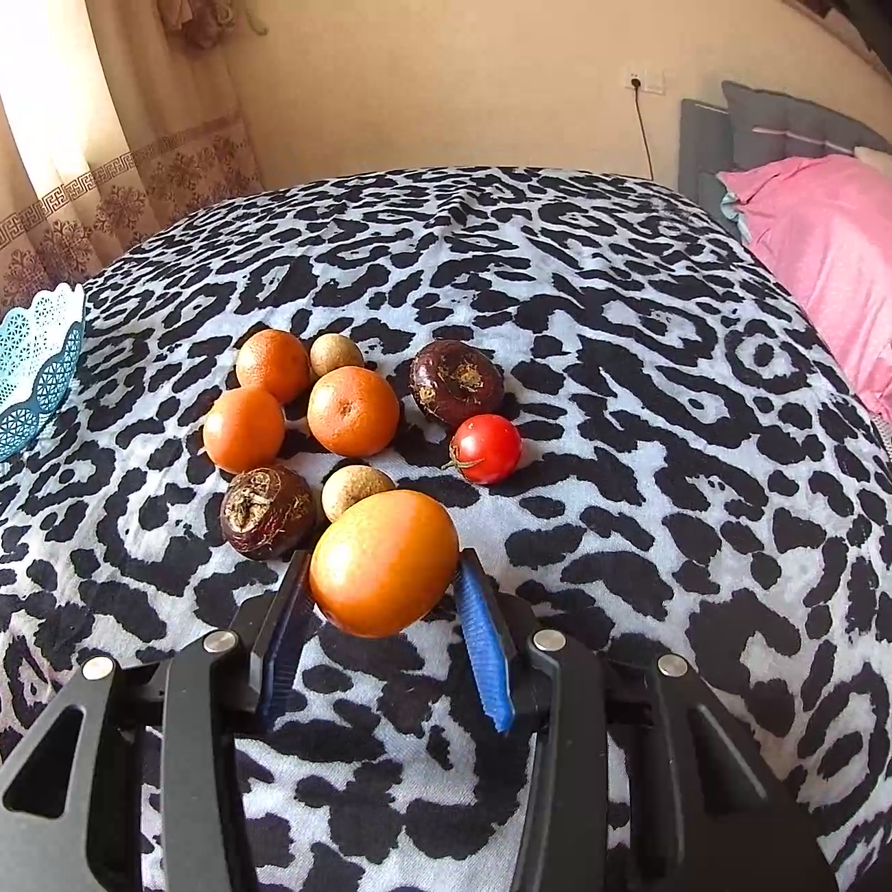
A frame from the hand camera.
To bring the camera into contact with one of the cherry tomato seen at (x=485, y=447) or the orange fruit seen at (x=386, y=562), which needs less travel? the orange fruit
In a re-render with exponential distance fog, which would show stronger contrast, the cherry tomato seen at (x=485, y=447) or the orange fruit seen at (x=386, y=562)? the orange fruit
